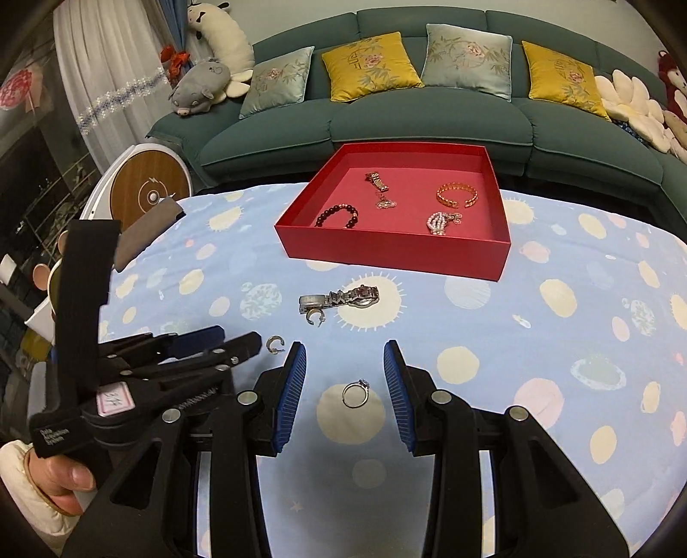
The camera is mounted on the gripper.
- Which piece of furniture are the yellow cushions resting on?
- The yellow cushions are resting on the sofa.
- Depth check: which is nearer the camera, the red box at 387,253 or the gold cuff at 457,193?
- the red box
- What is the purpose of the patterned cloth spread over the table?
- It is normally used to cover and protect the surface of a table.
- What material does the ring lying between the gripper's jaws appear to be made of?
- The ring appears to be made of a shiny, silver-coloured metal.
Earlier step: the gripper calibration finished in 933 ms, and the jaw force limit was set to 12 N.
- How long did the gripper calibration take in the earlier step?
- The gripper calibration took 933 ms.
